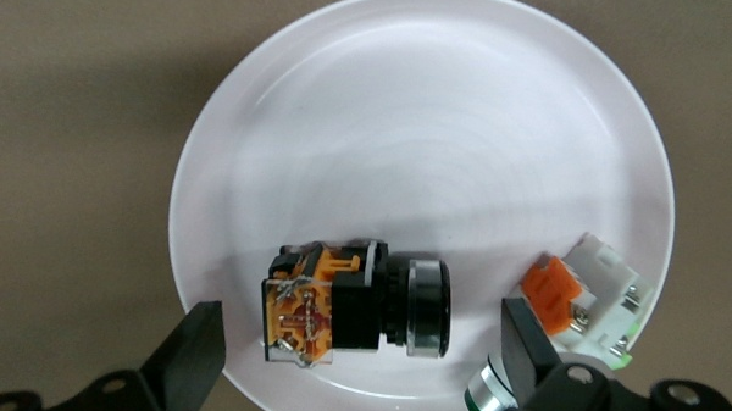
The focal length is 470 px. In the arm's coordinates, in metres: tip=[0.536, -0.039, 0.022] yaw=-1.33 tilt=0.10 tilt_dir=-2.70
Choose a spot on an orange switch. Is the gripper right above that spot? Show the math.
Orange switch: at (355, 303)
Going straight down, the gripper lands at: (362, 307)
Error right in the image: about -0.002 m
Error up in the image: about 0.003 m
Image right, in the arm's axes = (cos(yaw), sin(yaw)) = (cos(-1.33), sin(-1.33)) = (0.238, -0.971)
Image up, in the arm's axes = (-sin(yaw), cos(yaw)) = (0.971, 0.238)
Move = error right * image right + error up * image up = -0.002 * (0.238, -0.971) + 0.003 * (0.971, 0.238) = (0.002, 0.003) m
Target = tip + move = (0.536, -0.039) + (0.002, 0.003) = (0.538, -0.036) m
Length of the move = sqrt(0.002^2 + 0.003^2) = 0.004 m
Lined up (within 0.02 m)? 0.004 < 0.02, so yes
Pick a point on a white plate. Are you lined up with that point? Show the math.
White plate: at (415, 111)
Going straight down, the gripper lands at: (362, 307)
Error right in the image: about 0.020 m
Error up in the image: about 0.065 m
Image right, in the arm's axes = (cos(yaw), sin(yaw)) = (cos(-1.33), sin(-1.33)) = (0.238, -0.971)
Image up, in the arm's axes = (-sin(yaw), cos(yaw)) = (0.971, 0.238)
Move = error right * image right + error up * image up = 0.020 * (0.238, -0.971) + 0.065 * (0.971, 0.238) = (0.068, -0.004) m
Target = tip + move = (0.536, -0.039) + (0.068, -0.004) = (0.604, -0.043) m
Length of the move = sqrt(0.068^2 + (-0.004)^2) = 0.068 m
Lined up (within 0.02 m)? 0.068 >= 0.02, so no
